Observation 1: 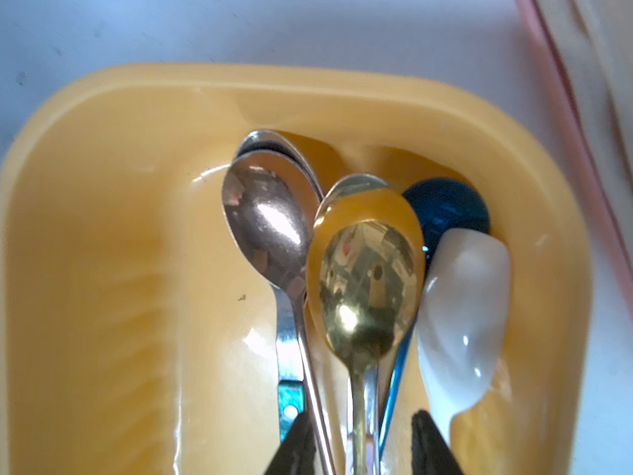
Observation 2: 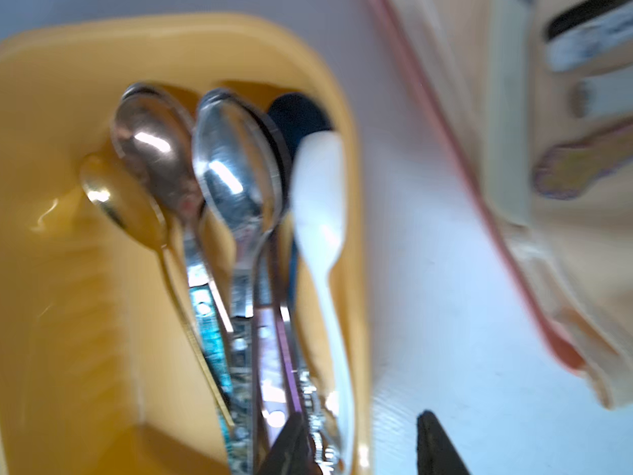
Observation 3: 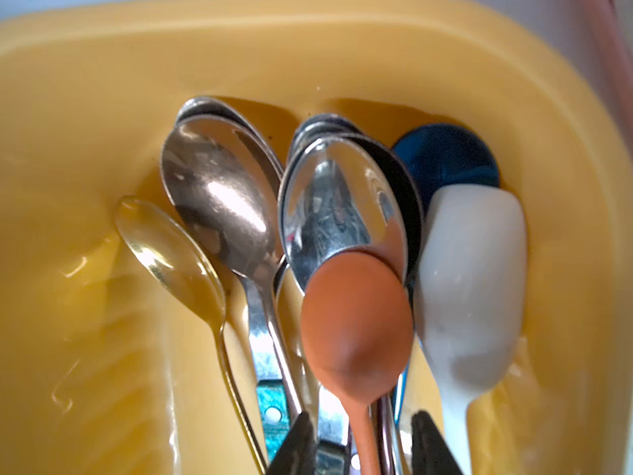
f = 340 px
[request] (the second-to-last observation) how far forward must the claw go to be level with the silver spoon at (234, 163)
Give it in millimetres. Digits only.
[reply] 79
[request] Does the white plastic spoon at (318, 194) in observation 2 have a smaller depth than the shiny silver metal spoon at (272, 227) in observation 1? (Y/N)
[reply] N.
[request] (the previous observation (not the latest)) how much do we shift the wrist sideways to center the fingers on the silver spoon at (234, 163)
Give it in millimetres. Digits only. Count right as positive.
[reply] -52
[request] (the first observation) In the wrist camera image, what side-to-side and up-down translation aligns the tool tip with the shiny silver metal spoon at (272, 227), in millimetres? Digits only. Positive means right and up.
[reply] -29, 39
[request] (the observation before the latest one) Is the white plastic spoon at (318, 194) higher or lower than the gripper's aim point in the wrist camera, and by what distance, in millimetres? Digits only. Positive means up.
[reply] 39
